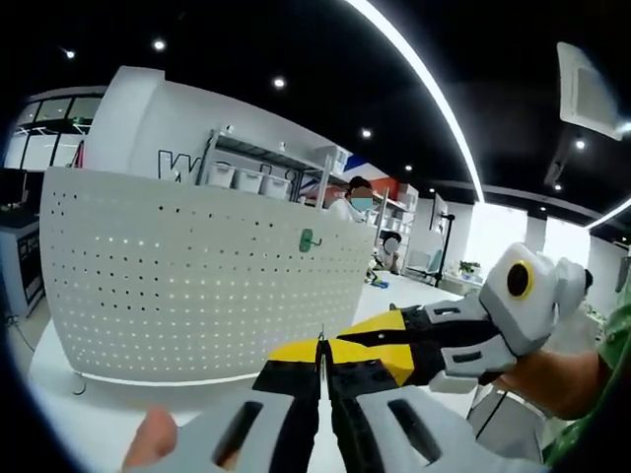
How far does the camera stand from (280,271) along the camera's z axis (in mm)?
368

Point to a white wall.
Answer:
[147, 118]

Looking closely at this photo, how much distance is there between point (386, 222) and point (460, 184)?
90.07 inches

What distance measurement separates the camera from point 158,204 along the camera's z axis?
0.217 metres

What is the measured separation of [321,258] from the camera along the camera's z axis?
42.8 cm

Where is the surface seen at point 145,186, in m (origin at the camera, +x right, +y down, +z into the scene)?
(-0.235, -0.073, 0.199)

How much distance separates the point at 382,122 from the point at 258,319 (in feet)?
11.081

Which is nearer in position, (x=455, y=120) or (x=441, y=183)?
(x=455, y=120)

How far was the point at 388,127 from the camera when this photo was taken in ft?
9.601

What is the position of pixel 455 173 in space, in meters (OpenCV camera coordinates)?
(3.099, -1.557, 3.910)

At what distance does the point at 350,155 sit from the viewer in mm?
3794

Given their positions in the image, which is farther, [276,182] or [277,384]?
[276,182]

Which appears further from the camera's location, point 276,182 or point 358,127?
point 358,127

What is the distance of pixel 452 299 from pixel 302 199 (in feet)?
7.101

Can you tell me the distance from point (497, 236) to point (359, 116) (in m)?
4.489

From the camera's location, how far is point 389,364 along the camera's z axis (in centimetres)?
10.1

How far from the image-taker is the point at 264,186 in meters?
2.233

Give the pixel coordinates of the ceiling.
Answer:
[296, 39]

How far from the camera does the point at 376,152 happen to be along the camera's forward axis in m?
3.967
